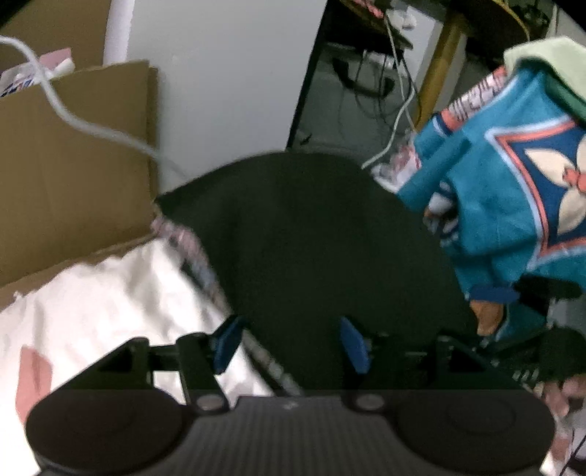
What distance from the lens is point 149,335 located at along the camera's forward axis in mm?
206

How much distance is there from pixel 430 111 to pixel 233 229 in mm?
958

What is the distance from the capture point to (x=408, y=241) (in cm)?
26.4

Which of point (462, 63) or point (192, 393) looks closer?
point (192, 393)

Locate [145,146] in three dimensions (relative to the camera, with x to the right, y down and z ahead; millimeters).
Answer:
(-147, -115, 231)

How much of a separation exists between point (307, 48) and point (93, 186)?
1.004ft

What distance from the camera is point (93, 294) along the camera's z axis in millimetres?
207

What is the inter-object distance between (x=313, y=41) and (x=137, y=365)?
381mm

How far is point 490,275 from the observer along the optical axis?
27.9 centimetres

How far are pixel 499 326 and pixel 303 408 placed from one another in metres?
0.37

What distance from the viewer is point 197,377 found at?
0.231ft

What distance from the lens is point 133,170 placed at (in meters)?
0.24

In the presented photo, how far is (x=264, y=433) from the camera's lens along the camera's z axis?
0.05 metres

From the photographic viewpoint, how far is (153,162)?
10.11 inches

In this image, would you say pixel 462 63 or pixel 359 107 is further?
pixel 462 63

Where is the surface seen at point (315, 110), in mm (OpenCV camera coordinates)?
(56, -327, 531)

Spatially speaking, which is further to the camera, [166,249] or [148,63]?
[166,249]
